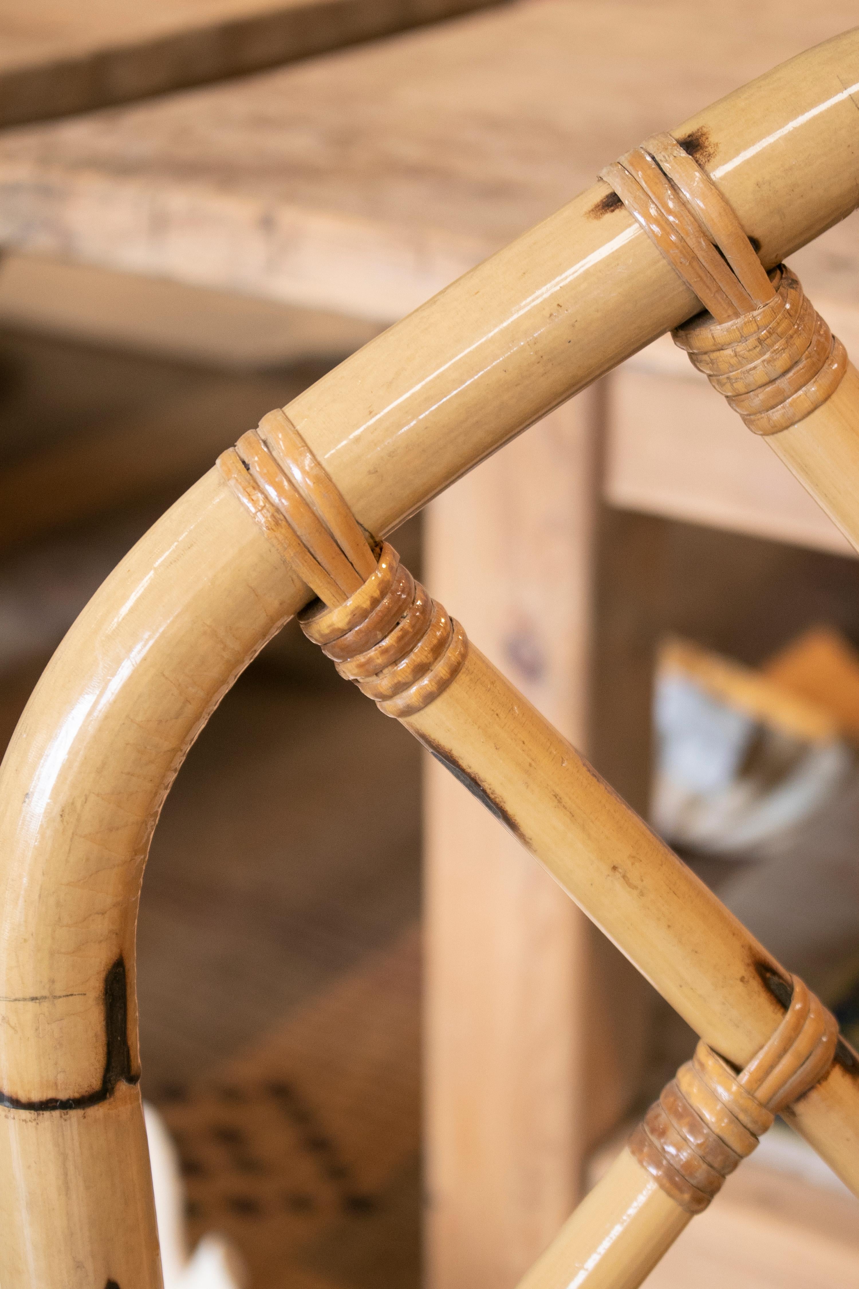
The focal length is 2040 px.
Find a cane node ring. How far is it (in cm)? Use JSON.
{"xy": [347, 575], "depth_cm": 40.9}
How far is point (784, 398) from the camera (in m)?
0.43
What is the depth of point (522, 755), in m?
0.43
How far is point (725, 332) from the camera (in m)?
0.42
